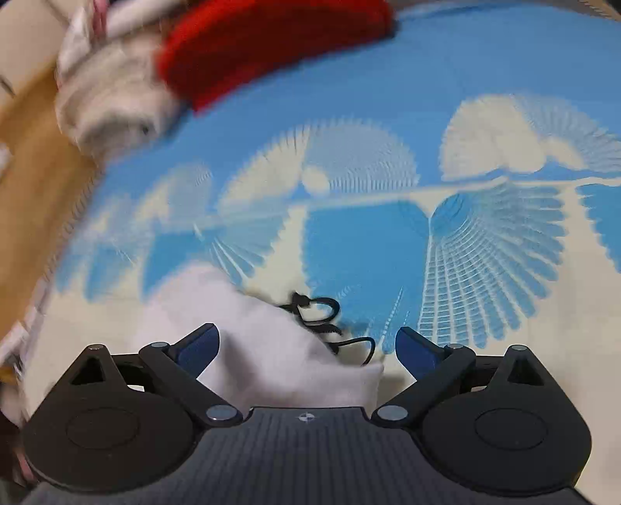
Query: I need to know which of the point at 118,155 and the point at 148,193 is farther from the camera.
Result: The point at 118,155.
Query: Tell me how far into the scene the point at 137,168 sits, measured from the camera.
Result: 76.8 cm.
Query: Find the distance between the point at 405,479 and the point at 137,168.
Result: 96.9 cm.
